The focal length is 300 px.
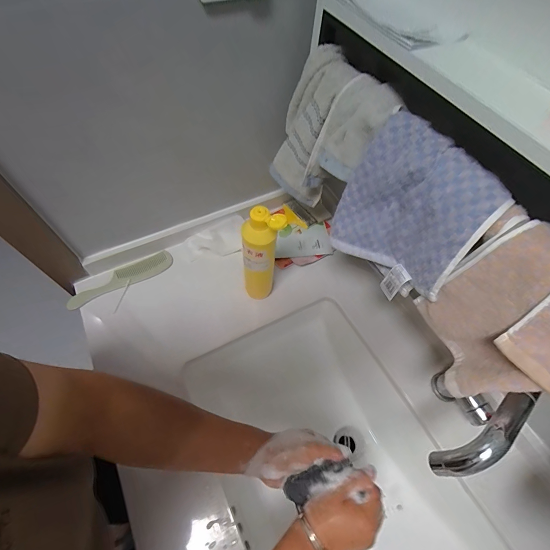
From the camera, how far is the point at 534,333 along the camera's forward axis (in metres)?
0.271

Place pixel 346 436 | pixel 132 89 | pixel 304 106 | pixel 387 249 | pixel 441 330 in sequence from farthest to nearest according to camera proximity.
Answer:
pixel 346 436
pixel 304 106
pixel 387 249
pixel 441 330
pixel 132 89

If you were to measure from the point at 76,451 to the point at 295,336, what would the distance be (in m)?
0.445

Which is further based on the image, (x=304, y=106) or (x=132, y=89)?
(x=304, y=106)

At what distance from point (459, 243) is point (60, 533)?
46.2cm

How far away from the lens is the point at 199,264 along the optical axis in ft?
2.115

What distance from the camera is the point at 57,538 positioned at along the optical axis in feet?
0.842

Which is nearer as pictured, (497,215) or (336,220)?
(497,215)

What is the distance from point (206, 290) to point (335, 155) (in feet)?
1.284

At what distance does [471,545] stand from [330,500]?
329 mm

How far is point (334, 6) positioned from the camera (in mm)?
377

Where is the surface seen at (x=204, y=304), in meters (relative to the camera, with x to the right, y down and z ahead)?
(-0.156, 0.064, 0.658)

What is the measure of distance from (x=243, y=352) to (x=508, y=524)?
0.512m

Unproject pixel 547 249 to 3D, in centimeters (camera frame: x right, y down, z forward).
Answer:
(23.9, -2.3, 26.3)

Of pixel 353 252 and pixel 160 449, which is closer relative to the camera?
pixel 160 449

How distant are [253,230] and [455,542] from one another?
61.0cm

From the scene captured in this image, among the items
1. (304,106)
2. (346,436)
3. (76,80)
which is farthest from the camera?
(346,436)

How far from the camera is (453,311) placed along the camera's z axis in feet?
1.150

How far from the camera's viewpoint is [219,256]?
0.648m

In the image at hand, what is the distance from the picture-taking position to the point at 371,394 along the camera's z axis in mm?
637

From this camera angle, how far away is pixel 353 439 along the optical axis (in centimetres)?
63.2

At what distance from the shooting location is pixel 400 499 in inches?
21.88

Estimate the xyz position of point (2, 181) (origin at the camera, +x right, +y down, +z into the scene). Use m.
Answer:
(-0.358, -0.123, 0.392)
